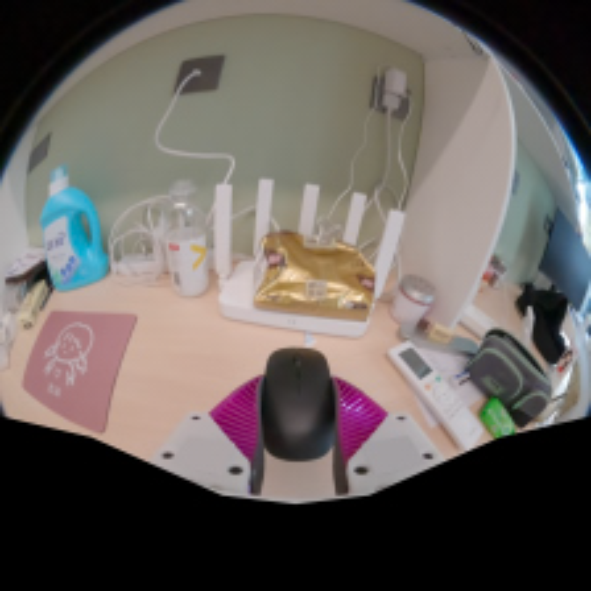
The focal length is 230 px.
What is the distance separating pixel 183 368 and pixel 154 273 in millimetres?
241

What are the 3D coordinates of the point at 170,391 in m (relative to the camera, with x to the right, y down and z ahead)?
(-0.145, 0.112, 0.221)

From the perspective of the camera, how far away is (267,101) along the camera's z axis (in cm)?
29.9

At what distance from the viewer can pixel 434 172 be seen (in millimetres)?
338

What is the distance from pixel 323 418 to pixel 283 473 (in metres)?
0.113

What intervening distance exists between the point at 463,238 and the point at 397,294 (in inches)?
6.05

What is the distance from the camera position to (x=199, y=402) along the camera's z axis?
220 millimetres

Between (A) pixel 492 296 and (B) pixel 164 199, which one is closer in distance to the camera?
(B) pixel 164 199

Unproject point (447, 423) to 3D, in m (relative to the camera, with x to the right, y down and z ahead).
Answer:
(0.186, 0.158, 0.201)

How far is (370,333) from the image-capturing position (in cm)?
34.7

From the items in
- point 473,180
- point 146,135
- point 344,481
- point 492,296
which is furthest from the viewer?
point 492,296

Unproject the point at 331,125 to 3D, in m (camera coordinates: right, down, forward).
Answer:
(0.066, -0.316, 0.341)

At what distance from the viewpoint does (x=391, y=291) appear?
1.463ft

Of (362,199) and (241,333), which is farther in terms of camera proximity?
(362,199)

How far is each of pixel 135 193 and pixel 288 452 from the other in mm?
504

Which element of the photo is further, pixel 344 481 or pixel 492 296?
pixel 492 296

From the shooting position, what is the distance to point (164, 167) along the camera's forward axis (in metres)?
0.339

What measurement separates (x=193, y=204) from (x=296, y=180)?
20.2 cm

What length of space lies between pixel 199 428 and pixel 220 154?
1.391 feet

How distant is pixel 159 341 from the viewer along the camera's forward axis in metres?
0.276

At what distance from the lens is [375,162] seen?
391mm

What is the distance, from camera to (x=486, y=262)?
257 millimetres

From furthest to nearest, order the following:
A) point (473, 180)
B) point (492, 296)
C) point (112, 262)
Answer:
1. point (492, 296)
2. point (112, 262)
3. point (473, 180)
